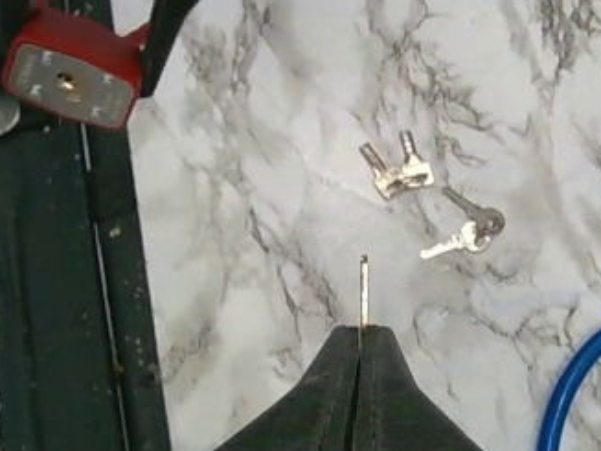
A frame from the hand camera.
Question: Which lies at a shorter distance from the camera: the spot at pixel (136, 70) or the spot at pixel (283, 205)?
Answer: The spot at pixel (136, 70).

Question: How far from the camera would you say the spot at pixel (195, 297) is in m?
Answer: About 0.432 m.

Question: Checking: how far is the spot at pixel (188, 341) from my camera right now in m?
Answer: About 0.422 m.

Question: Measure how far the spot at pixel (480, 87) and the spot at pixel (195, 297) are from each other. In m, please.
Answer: About 0.231 m.

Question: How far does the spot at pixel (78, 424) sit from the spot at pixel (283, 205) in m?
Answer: About 0.170 m.

